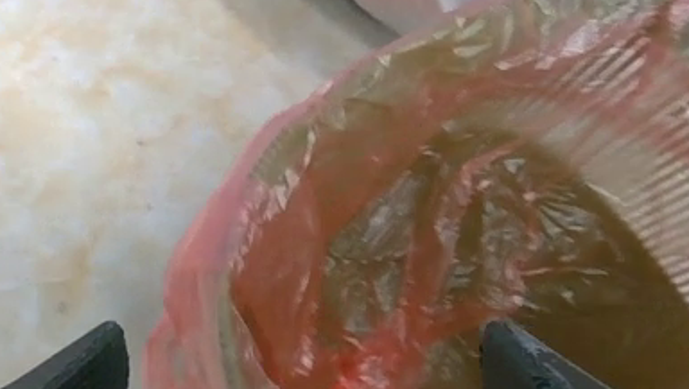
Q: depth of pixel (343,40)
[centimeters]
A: Close to 61.8 cm.
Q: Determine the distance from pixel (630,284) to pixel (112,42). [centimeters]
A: Looks like 38.0 cm.
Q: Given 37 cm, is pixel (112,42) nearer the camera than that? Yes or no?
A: no
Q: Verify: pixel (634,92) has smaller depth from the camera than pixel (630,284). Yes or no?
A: yes
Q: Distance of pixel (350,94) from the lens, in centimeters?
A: Maybe 22.6 cm.
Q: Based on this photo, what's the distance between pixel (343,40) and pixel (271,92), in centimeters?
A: Around 8.0 cm, point to point.
